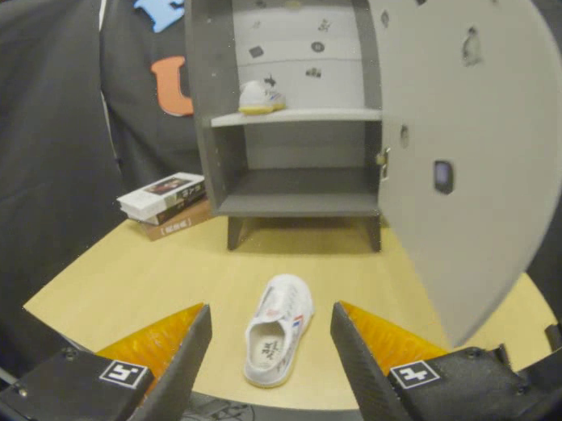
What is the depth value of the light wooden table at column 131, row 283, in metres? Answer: 0.503 metres
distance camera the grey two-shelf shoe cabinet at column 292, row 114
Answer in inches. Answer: 18.5 inches
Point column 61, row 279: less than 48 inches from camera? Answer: Yep
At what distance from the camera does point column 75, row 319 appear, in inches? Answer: 14.4 inches
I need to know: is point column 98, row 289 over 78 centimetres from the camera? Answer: Nope
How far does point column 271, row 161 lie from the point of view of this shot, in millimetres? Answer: 810 millimetres
